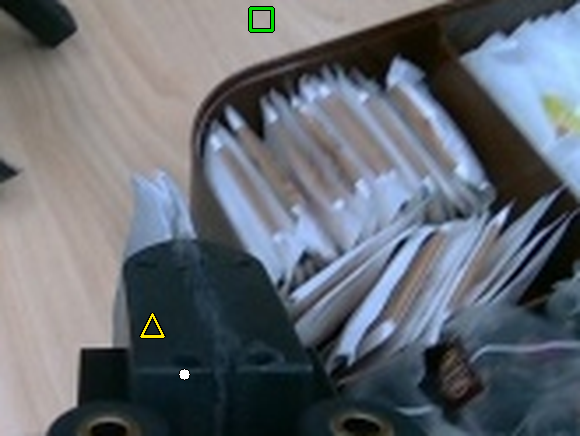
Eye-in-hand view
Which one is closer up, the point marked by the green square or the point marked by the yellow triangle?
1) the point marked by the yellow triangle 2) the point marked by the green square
1) the point marked by the yellow triangle
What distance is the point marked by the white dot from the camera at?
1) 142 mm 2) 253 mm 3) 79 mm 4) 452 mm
3) 79 mm
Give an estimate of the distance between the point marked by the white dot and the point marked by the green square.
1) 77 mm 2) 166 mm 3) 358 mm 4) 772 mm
3) 358 mm
